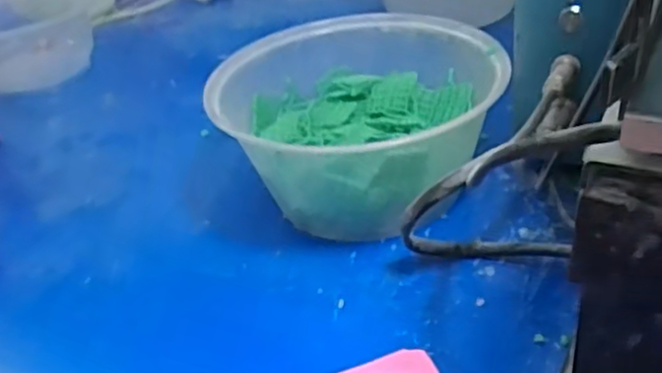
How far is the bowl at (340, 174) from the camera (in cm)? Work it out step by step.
Endpoints: (203, 88), (506, 88)
Physical size ≈ 18.4 cm
Size in pixels = 506 - 203 = 303 px
Focal length ≈ 680 px
Depth = focal length · physical size / size in pixels = 680 · 18.4 / 303 = 41.3 cm
